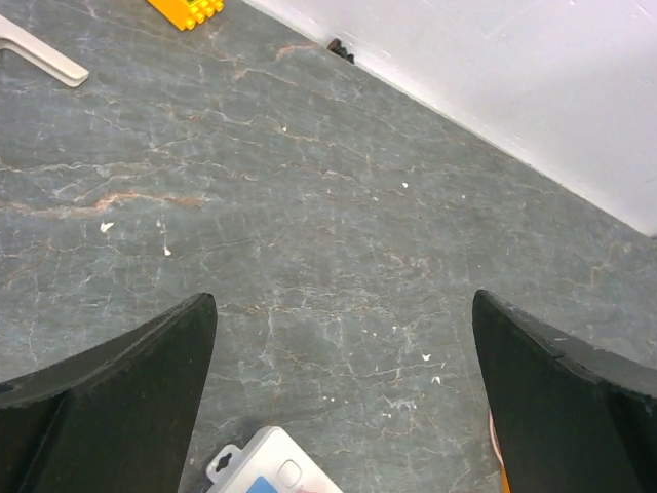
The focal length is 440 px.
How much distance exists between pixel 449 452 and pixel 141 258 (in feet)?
1.080

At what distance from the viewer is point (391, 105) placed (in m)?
0.574

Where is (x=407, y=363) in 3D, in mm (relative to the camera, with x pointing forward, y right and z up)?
(434, 78, -115)

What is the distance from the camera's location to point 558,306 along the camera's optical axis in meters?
0.594

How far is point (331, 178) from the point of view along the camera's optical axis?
1.559 ft

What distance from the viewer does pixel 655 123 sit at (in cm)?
62.1

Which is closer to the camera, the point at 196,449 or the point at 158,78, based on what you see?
the point at 196,449

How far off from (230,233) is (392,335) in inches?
7.28

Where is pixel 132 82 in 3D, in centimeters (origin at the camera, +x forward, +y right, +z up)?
(40.3, -17.4, 14.6)

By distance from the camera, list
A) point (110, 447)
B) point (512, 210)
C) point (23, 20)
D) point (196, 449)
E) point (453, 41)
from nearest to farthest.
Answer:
point (110, 447), point (196, 449), point (23, 20), point (453, 41), point (512, 210)

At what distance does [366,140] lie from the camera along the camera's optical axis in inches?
20.71

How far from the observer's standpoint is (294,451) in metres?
0.319

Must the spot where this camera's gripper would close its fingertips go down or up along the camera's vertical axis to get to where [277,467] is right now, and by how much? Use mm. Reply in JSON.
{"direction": "down", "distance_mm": 135}

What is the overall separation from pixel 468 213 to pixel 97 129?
0.425 m

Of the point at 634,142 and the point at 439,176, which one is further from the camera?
the point at 634,142

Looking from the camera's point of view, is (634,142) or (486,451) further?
(634,142)

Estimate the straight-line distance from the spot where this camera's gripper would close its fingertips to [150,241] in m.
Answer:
0.255

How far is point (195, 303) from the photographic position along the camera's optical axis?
0.441ft

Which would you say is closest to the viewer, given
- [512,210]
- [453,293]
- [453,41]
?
[453,293]

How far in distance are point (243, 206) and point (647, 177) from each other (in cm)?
69.2

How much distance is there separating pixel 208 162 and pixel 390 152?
0.746 feet

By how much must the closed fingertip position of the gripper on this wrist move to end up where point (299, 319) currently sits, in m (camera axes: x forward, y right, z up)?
(0.245, -0.031, -0.046)

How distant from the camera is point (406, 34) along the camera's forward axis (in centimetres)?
55.7

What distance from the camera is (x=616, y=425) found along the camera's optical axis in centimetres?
6.8

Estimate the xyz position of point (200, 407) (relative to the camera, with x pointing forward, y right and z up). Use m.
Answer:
(0.329, -0.094, -0.118)

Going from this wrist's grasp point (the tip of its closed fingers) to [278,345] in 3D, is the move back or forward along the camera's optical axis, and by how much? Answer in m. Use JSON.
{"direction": "forward", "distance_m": 0.227}

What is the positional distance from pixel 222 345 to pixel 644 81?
0.621 m
